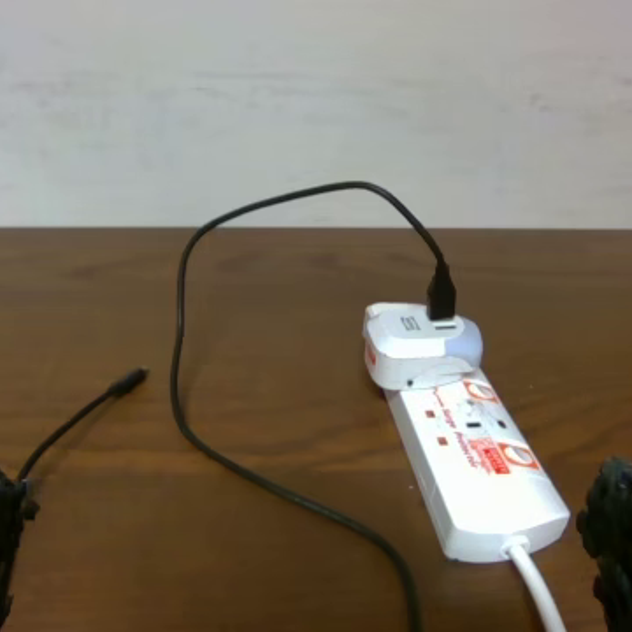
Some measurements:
Prompt: Edge to edge, how wide is the power strip (millimeters)?
Response: 61

